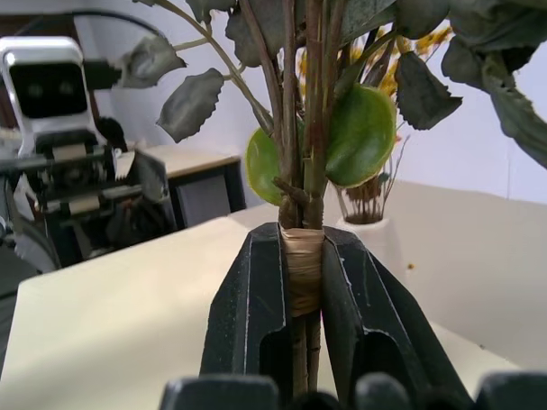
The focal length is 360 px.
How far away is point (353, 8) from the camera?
0.298ft

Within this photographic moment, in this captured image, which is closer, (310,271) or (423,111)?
(310,271)

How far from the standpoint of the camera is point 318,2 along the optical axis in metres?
0.09

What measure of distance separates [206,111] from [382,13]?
64mm

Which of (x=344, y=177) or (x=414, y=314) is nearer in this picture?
(x=414, y=314)

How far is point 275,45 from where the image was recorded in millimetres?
95

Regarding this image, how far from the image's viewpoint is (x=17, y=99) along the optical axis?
223mm

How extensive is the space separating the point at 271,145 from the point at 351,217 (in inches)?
8.64

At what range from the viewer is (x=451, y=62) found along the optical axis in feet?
0.37

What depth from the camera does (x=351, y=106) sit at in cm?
9.8

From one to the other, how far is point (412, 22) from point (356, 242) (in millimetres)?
65

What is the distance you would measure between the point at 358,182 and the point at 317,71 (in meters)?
0.03

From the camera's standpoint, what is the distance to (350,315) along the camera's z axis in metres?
0.06

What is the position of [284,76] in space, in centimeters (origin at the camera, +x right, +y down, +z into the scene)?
(0.3, -3.4, 9.4)

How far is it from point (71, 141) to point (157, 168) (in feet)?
0.20

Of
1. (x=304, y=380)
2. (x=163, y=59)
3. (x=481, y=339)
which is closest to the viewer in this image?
(x=304, y=380)

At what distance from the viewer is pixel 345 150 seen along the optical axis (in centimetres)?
9.7

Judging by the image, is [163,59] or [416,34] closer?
[416,34]

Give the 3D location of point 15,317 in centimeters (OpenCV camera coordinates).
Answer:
(-37.6, 16.5, 50.8)

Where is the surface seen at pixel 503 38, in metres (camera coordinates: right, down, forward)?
(0.063, -0.046, 0.097)

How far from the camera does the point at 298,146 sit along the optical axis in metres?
0.10

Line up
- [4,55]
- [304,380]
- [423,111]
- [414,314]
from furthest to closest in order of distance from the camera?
[4,55] → [423,111] → [304,380] → [414,314]

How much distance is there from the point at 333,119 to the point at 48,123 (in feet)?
0.74
